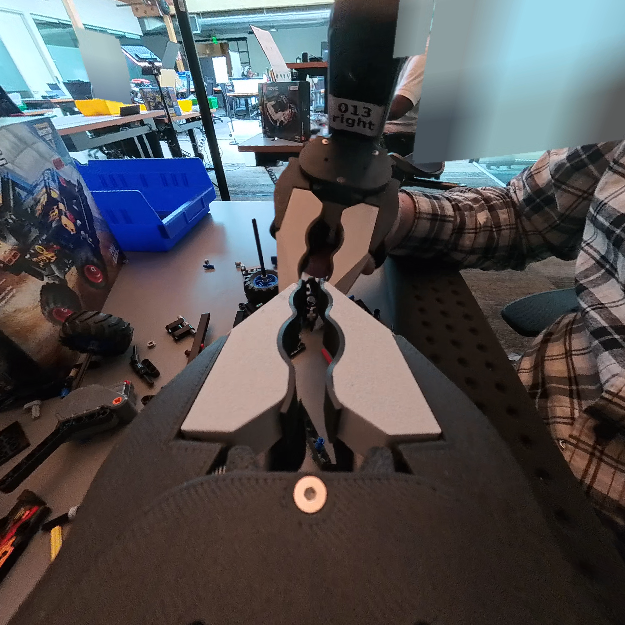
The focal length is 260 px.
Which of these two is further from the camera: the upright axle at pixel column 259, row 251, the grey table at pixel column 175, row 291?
The grey table
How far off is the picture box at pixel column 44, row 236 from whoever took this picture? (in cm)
About 26.0 centimetres
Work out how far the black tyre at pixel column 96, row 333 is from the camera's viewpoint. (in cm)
About 23.8 centimetres
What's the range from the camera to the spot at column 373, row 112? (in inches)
About 7.2 inches
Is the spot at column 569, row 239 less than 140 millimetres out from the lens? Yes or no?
No
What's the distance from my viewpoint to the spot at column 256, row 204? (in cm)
About 60.5 centimetres
